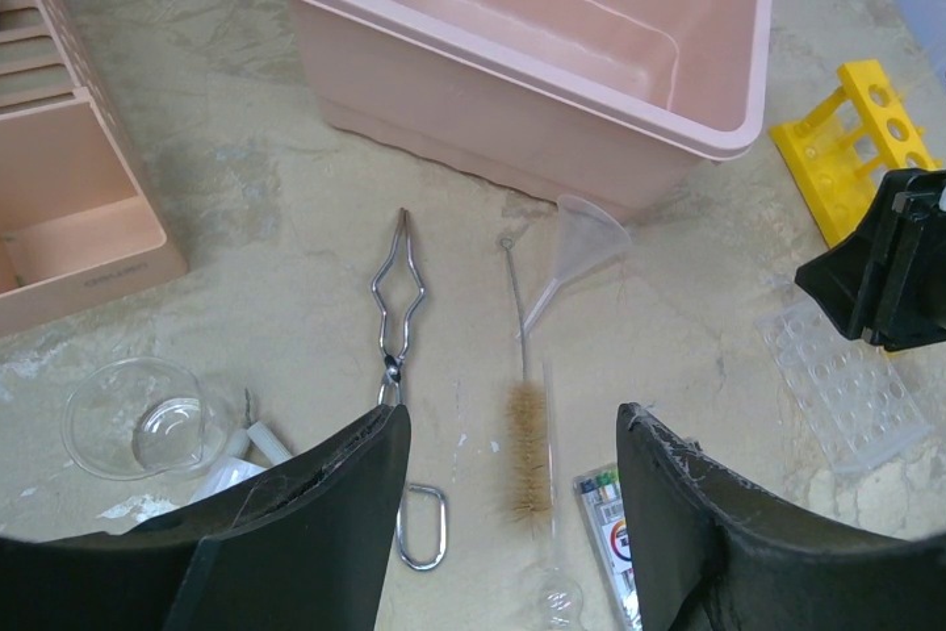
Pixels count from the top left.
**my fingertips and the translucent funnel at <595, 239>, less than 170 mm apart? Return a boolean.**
false

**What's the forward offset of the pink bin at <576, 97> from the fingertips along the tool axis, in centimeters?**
20.5 cm.

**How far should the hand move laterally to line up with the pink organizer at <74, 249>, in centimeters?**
Estimate: 27.1 cm left.

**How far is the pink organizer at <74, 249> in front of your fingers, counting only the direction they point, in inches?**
Roughly 6.9 in.

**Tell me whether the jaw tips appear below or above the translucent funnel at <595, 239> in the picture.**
The jaw tips appear below the translucent funnel at <595, 239> in the picture.

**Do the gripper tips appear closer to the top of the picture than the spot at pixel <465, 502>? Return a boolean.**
True.

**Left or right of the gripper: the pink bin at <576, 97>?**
Right, judging by the image.

